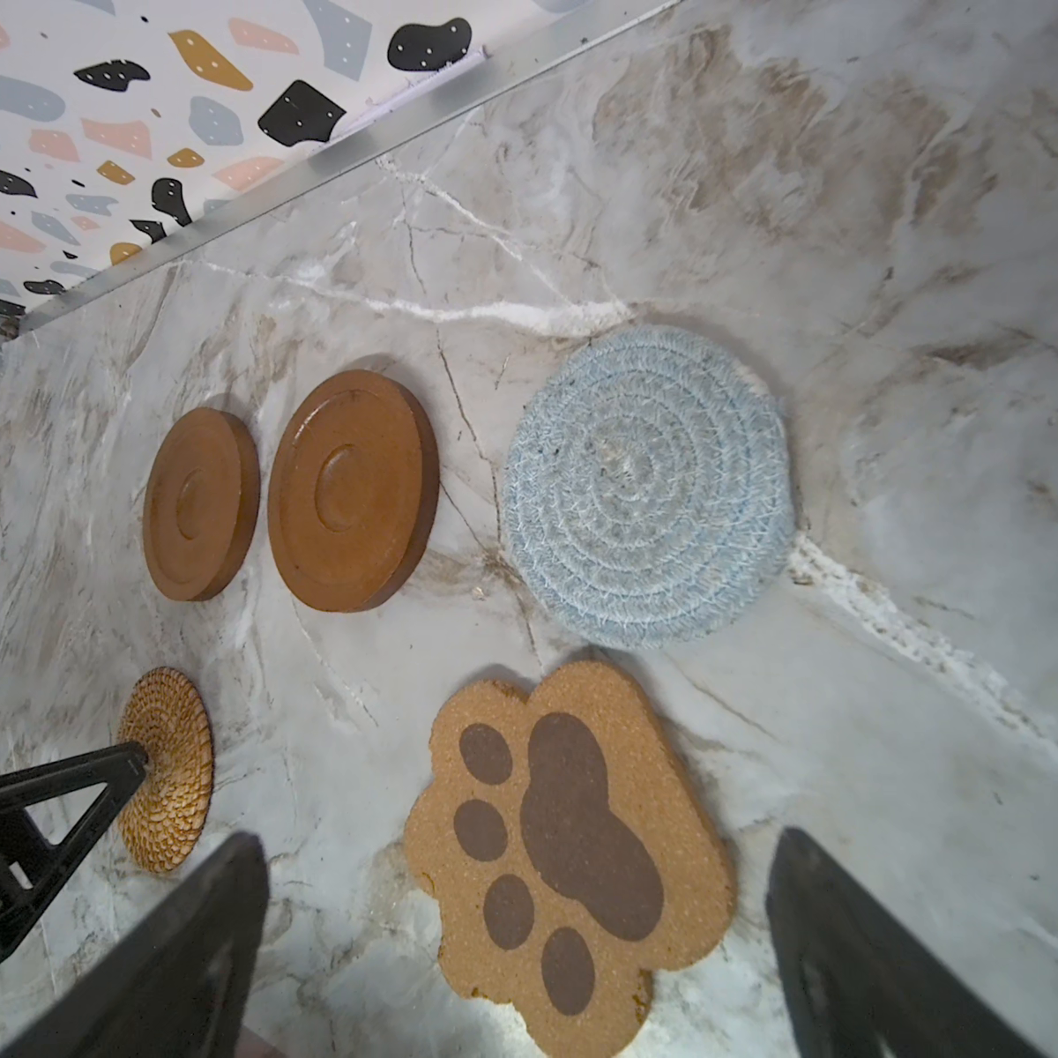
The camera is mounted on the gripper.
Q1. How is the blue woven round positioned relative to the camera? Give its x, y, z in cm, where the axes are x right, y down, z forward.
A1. (4.3, -0.7, 20.1)

